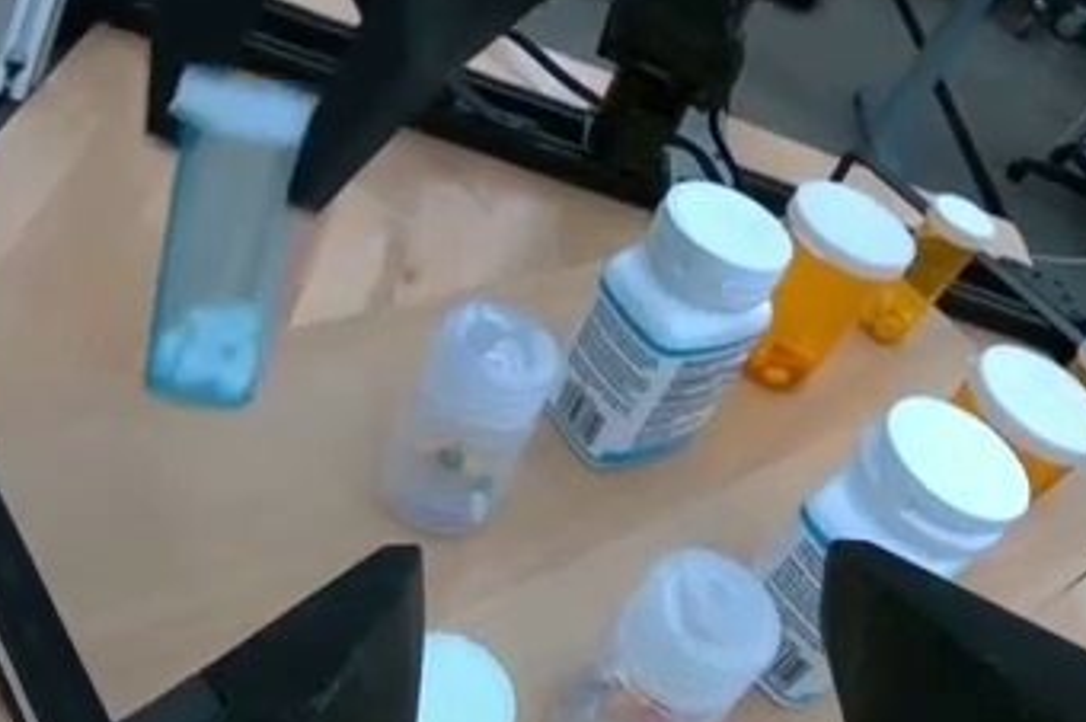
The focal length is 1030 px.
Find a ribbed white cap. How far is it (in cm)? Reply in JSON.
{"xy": [848, 228], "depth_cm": 34.3}
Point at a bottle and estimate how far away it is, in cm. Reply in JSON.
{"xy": [678, 321], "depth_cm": 28.3}
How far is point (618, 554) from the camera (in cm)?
29.6
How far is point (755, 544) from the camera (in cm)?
31.7
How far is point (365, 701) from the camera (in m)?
0.080
